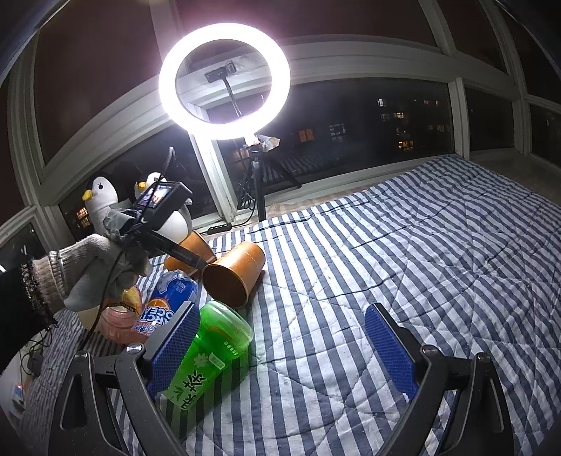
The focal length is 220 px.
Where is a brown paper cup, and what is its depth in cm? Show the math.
Position in the image: (223, 287)
Opposite edges: (214, 261), (256, 281)
Apparent span = √((256 - 214)² + (281 - 261)²) = 47 px
Actual span ≈ 6.1 cm
Distance = focal length · actual span / apparent span = 220 · 6.1 / 47 = 28.6 cm
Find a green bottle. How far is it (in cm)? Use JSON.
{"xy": [223, 336], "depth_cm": 18.8}
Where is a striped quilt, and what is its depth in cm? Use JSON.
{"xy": [456, 249], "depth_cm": 23.9}
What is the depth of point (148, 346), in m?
0.07
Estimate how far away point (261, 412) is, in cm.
15.6
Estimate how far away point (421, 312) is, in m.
0.19
